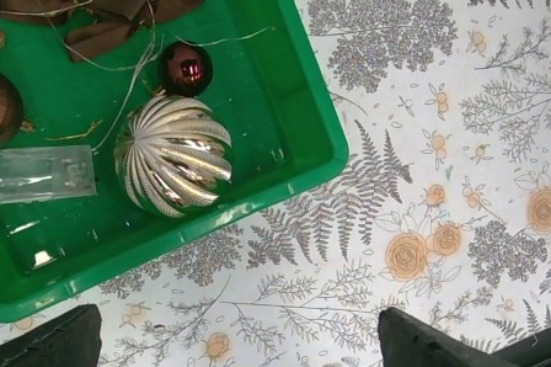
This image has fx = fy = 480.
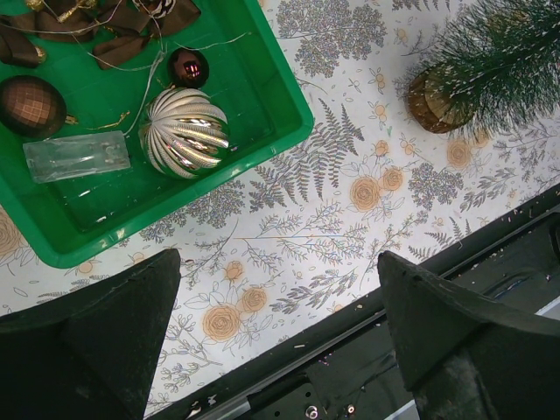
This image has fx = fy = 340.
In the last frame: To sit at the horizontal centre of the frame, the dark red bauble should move right.
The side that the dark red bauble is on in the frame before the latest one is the left.
